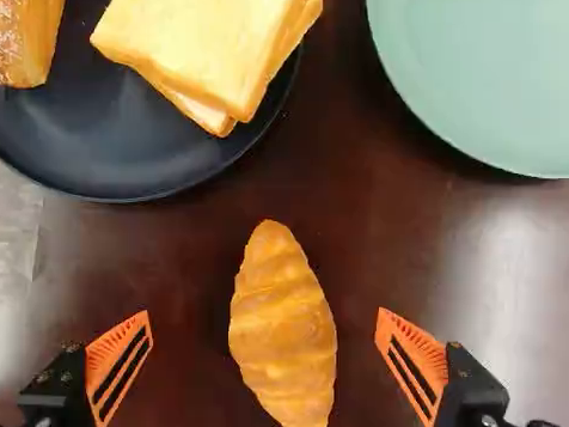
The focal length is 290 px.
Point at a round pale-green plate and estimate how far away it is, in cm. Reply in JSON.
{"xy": [506, 44], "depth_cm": 20.0}
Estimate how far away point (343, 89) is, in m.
0.21
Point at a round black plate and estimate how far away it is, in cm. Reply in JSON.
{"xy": [93, 134], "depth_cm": 20.7}
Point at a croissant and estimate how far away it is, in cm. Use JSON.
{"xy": [282, 336], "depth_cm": 16.2}
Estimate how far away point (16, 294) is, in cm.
20.8
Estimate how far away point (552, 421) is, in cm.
20.3
